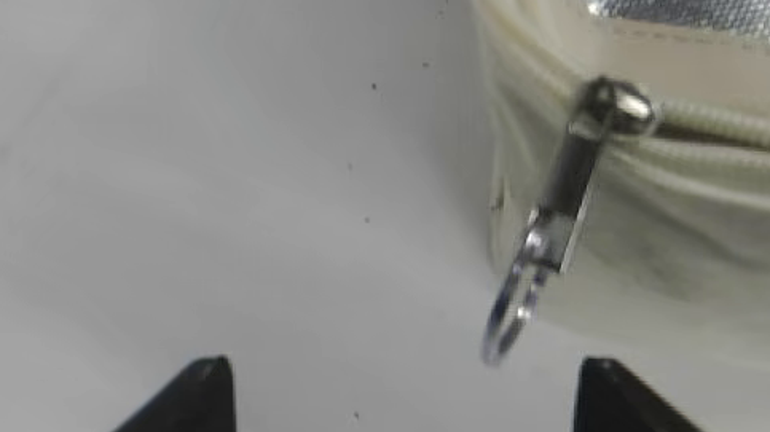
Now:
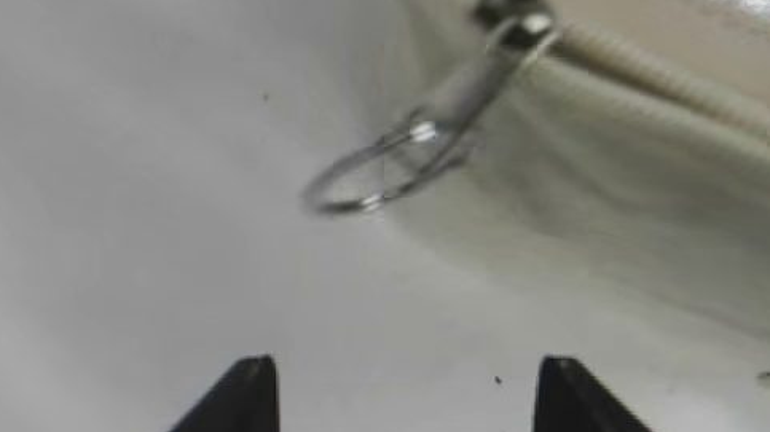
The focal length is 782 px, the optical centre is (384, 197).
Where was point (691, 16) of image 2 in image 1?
out of view
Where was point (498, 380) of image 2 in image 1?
out of view
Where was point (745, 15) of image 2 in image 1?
out of view
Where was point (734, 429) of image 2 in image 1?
out of view
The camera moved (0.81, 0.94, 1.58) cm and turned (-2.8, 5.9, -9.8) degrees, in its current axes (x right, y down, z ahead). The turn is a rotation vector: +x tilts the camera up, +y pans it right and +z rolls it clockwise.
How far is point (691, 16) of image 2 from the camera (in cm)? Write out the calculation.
Same point in image 1: out of view, so can't triangulate
Depth by eye ≈ 11.6 cm
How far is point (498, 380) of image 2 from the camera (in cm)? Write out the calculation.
Same point in image 1: out of view, so can't triangulate
Depth by eye ≈ 23.2 cm
